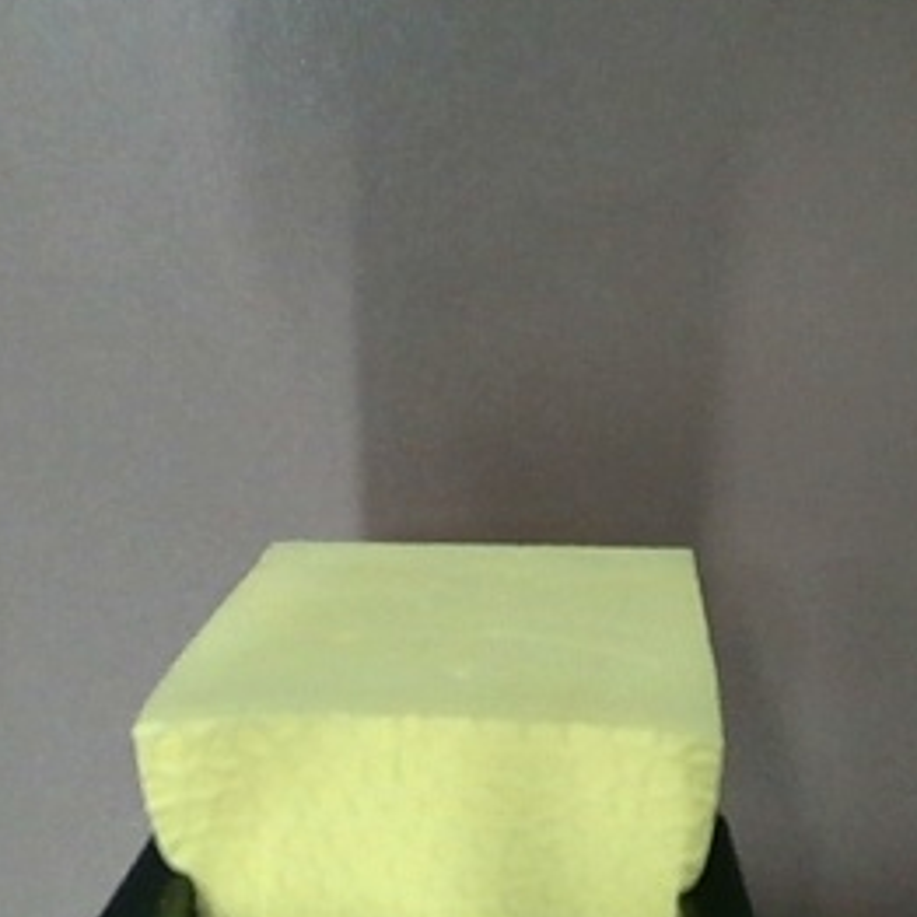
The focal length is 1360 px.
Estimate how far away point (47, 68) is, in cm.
22.7
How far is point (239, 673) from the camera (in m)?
0.15
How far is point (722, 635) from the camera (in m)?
0.24
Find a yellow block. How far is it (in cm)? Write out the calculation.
Position in the image: (428, 764)
Endpoints: (201, 889), (684, 889)
Apparent size = 684 - 201 = 483 px
True size: about 5.0 cm
Distance = focal length * true size / apparent size = 1360 * 5.0 / 483 = 14.1 cm
